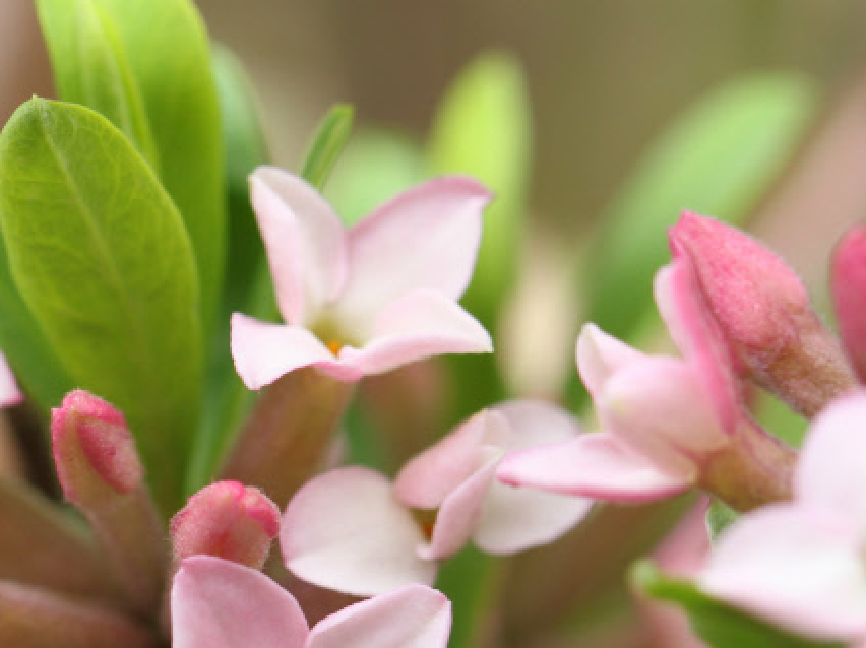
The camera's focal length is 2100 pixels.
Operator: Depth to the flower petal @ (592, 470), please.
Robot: 0.075 m
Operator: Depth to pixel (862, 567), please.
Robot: 0.067 m
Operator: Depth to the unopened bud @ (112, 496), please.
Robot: 0.083 m
